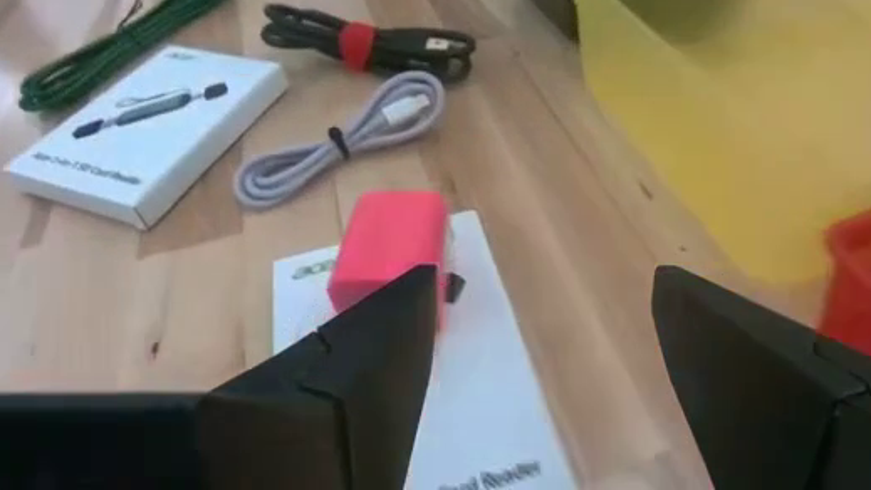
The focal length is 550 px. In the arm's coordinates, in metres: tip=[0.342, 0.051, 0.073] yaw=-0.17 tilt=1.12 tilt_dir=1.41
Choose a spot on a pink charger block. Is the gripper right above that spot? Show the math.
Pink charger block: pixel (395, 240)
Going straight down, the gripper lands at: (536, 427)
Offset right in the image: about -0.044 m
Offset up in the image: about 0.047 m
Image right, in the arm's axes = (cos(yaw), sin(yaw)) = (cos(-0.17), sin(-0.17)) = (0.986, -0.169)
Image up, in the arm's axes = (-sin(yaw), cos(yaw)) = (0.169, 0.986)
Move = offset right * image right + offset up * image up = -0.044 * (0.986, -0.169) + 0.047 * (0.169, 0.986) = (-0.035, 0.054) m
New position = tip + move = (0.342, 0.051) + (-0.035, 0.054) = (0.307, 0.105) m
Distance to move = sqrt((-0.035)^2 + 0.054^2) = 0.064 m
Lined up (within 0.02 m)? 0.064 >= 0.02, so no
